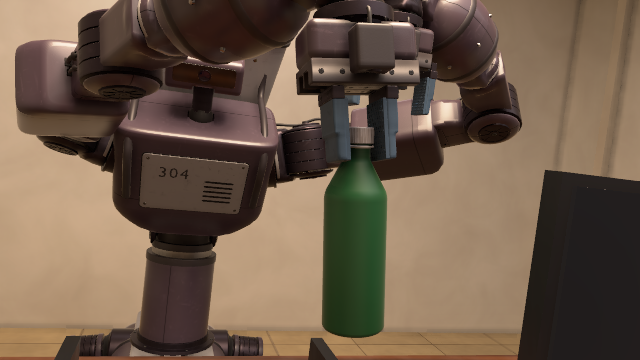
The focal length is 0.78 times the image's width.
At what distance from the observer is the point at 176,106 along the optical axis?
1.00 meters

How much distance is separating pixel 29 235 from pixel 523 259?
3.04m

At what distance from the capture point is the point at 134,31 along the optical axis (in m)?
0.53

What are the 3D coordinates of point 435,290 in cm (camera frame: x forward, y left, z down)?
(329.0, -75.5, 72.2)

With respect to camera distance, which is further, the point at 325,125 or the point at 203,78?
the point at 203,78

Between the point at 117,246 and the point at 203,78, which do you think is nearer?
the point at 203,78

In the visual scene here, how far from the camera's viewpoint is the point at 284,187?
294.3 cm

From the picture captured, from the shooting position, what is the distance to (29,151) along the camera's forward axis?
100.51 inches

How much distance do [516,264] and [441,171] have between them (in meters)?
0.88

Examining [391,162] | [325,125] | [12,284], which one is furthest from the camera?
[12,284]

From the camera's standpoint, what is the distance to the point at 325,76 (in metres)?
0.40

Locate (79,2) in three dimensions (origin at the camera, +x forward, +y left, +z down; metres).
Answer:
(2.557, 1.222, -0.902)

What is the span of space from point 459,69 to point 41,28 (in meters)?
2.46

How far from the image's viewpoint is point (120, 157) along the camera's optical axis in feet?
3.09

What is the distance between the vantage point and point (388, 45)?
393 mm

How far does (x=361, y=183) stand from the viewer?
1.385ft

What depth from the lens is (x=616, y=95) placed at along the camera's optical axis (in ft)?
9.94

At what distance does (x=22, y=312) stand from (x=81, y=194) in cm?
67.8

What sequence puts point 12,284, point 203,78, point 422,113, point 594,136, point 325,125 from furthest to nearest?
point 594,136
point 12,284
point 203,78
point 422,113
point 325,125

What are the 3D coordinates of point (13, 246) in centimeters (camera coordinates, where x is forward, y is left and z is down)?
(257.1, 156.6, 34.0)

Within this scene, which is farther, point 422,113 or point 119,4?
point 422,113

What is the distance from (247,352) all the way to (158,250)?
423 mm

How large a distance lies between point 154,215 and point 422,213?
7.880 ft
